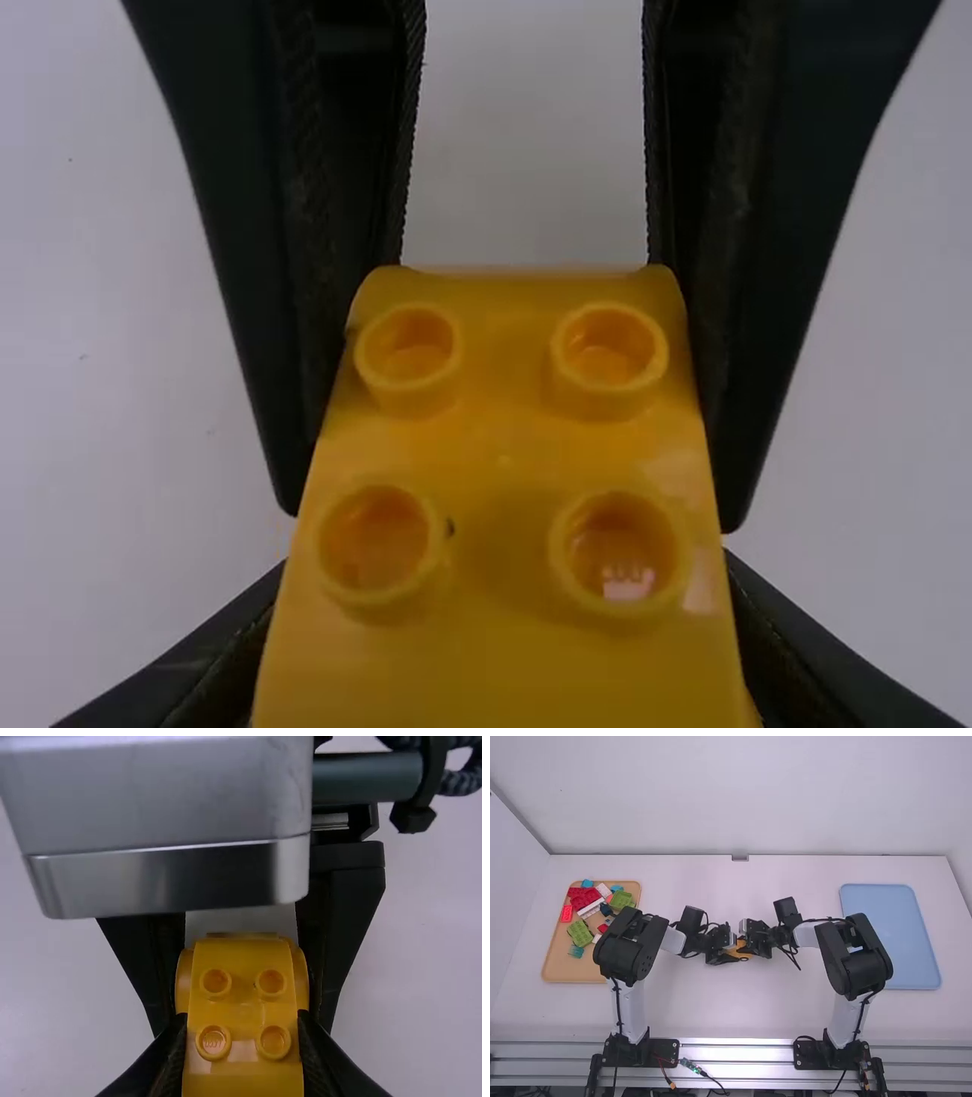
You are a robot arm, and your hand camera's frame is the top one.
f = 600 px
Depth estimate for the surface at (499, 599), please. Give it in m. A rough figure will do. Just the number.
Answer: 0.05
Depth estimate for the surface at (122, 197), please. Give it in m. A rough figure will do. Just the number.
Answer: 0.15
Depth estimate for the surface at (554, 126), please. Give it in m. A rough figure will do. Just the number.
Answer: 0.17
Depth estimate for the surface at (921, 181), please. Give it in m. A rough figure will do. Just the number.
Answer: 0.16
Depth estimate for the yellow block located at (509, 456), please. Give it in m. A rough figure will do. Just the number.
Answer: 0.05
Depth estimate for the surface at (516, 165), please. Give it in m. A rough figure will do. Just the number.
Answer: 0.16
